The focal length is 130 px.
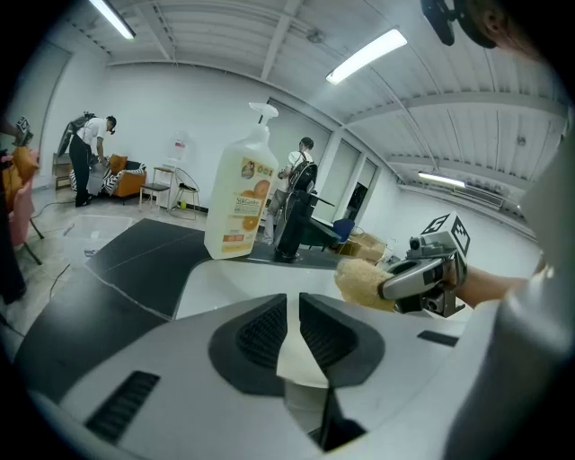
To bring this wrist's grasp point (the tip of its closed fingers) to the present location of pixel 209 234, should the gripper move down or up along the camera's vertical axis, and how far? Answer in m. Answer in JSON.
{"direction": "up", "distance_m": 0.041}

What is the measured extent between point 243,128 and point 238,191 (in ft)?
8.948

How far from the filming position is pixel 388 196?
380.9 centimetres

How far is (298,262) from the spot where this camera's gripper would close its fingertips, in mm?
257

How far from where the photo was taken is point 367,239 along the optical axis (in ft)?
8.821

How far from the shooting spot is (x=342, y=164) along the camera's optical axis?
3.141m

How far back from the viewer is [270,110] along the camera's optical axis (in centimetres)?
19.5

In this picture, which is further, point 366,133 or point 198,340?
point 366,133

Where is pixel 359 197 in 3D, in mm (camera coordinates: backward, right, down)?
(-3761, 2092, -919)

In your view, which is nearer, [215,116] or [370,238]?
[215,116]

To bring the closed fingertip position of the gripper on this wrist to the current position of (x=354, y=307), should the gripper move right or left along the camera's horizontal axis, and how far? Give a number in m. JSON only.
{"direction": "right", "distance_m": 0.033}

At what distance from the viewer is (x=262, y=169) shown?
0.225m

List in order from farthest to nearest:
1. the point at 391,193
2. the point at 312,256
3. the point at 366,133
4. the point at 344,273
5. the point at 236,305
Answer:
the point at 391,193 > the point at 366,133 > the point at 312,256 > the point at 344,273 > the point at 236,305

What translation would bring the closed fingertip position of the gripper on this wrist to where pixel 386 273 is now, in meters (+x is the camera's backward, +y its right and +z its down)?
(-0.049, 0.126, 0.010)

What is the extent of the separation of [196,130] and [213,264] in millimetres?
2841

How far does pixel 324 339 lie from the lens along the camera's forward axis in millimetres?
71

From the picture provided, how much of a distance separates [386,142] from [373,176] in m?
1.151

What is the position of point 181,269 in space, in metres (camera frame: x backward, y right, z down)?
(-0.189, -0.186, 0.071)

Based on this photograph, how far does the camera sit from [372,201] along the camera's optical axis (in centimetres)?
365.2

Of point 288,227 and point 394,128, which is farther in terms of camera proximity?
point 394,128

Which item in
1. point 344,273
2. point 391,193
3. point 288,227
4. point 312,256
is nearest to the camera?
point 344,273

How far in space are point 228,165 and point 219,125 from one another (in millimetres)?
2752

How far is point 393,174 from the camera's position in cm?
362.2

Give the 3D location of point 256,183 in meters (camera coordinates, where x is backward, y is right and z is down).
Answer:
(-0.230, -0.060, -0.078)

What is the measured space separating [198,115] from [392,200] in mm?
5683

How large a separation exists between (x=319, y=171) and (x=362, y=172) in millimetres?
1504

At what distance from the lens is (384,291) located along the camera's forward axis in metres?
0.137
